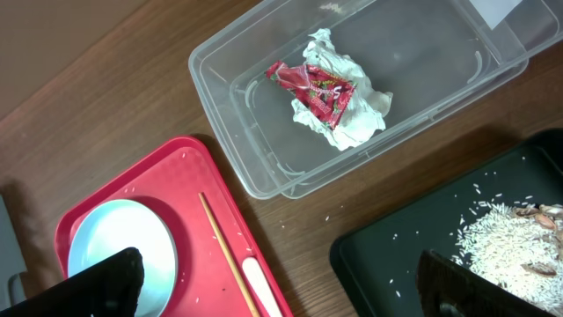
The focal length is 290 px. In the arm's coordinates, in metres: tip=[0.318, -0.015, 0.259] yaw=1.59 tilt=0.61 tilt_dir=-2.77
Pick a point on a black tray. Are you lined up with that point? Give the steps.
Black tray: pixel (372, 259)
Going straight down, the gripper lands at: (330, 216)
Error right in the image ≈ 0.048 m
Error up in the image ≈ -0.048 m
Image right, in the arm's axes = (cos(yaw), sin(yaw)) = (cos(1.59), sin(1.59)) = (-0.019, 1.000)
Image up, in the arm's axes = (-sin(yaw), cos(yaw)) = (-1.000, -0.019)
Move = error right × image right + error up × image up = 0.048 × (-0.019, 1.000) + (-0.048) × (-1.000, -0.019) = (0.047, 0.049) m
New position = tip + move = (0.318, -0.015) + (0.047, 0.049) = (0.365, 0.034) m
Length of the move = √(0.047² + 0.049²) = 0.068 m
Lined up (within 0.02 m)? 0.068 ≥ 0.02, so no
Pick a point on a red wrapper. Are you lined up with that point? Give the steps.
Red wrapper: pixel (323, 91)
Going straight down, the gripper lands at: (330, 216)
Error right in the image ≈ -0.003 m
Error up in the image ≈ 0.143 m
Image right, in the arm's axes = (cos(yaw), sin(yaw)) = (cos(1.59), sin(1.59)) = (-0.019, 1.000)
Image up, in the arm's axes = (-sin(yaw), cos(yaw)) = (-1.000, -0.019)
Move = error right × image right + error up × image up = -0.003 × (-0.019, 1.000) + 0.143 × (-1.000, -0.019) = (-0.143, -0.006) m
New position = tip + move = (0.318, -0.015) + (-0.143, -0.006) = (0.175, -0.021) m
Length of the move = √((-0.143)² + (-0.006)²) = 0.143 m
Lined up (within 0.02 m)? 0.143 ≥ 0.02, so no
